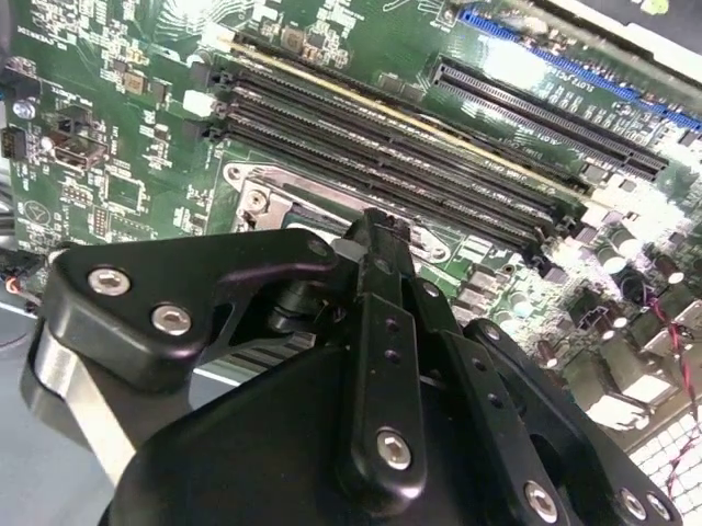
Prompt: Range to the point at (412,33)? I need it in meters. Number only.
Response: 0.146

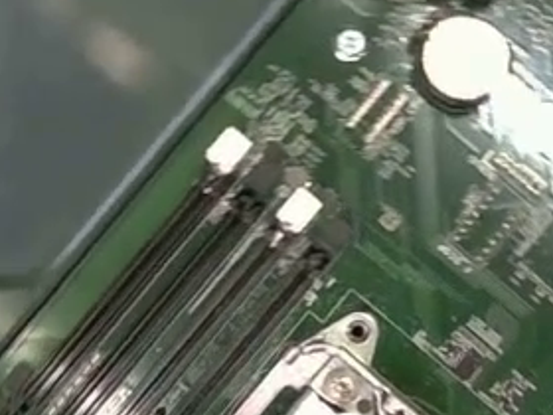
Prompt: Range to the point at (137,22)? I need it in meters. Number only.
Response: 0.131

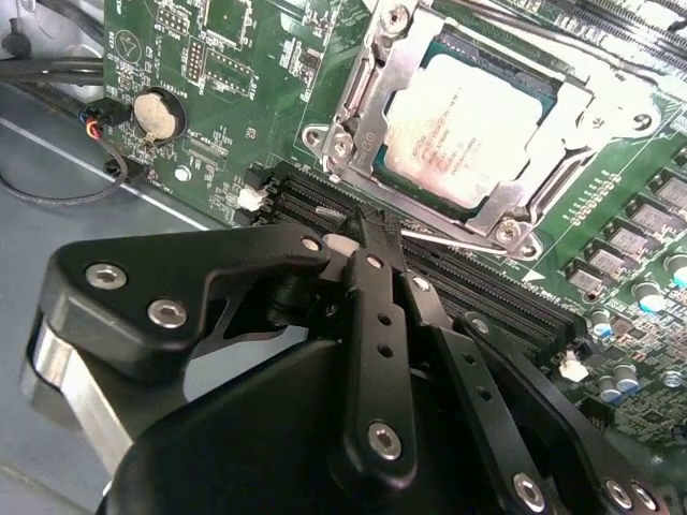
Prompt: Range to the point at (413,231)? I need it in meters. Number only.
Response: 0.171

